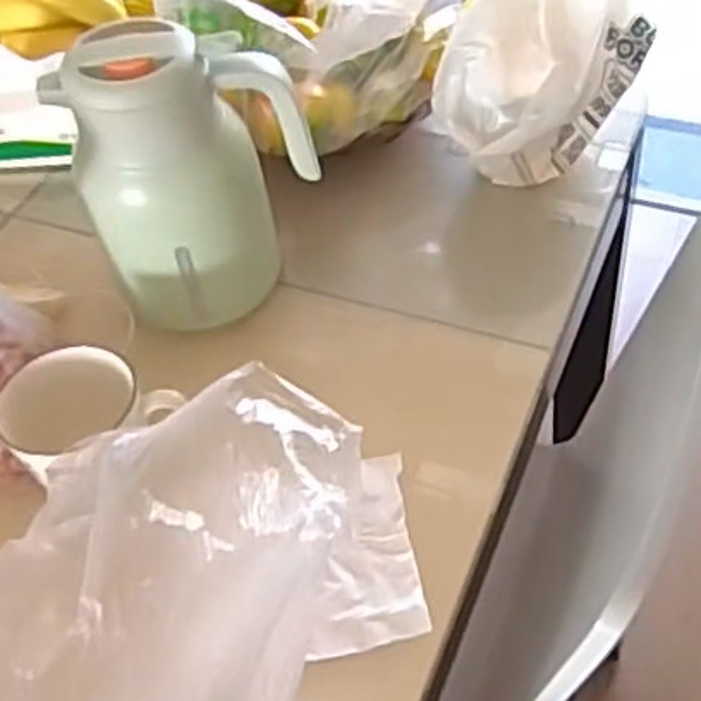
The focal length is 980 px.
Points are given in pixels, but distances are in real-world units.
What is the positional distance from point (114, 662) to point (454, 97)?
0.51m

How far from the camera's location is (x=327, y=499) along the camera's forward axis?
0.53 metres

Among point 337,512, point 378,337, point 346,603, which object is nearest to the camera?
point 337,512

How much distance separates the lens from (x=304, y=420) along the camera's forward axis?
565mm

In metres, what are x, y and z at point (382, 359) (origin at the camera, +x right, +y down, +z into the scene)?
(0.029, 0.008, 0.847)

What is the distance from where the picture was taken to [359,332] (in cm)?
85.1

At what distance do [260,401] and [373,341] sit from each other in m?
0.29

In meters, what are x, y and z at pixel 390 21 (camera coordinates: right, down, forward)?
(0.033, -0.263, 0.783)

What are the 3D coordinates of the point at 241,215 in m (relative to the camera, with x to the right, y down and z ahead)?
(-0.084, -0.106, 0.788)

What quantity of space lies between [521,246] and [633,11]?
238 millimetres

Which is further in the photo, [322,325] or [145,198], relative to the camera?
[322,325]

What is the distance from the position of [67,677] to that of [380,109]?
54.8 cm

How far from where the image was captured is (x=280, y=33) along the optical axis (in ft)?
2.63

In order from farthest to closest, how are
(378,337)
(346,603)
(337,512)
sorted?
(378,337)
(346,603)
(337,512)

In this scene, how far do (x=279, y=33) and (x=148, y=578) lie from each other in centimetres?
45.5

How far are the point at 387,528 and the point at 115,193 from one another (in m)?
0.32

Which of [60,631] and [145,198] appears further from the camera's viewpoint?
[145,198]

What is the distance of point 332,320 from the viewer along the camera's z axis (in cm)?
85.3

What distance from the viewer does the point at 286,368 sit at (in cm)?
84.8

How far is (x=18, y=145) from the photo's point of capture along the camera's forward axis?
0.99 m

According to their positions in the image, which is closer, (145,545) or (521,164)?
(145,545)

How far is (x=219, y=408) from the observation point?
1.847 feet

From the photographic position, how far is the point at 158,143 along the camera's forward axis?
72.4 cm
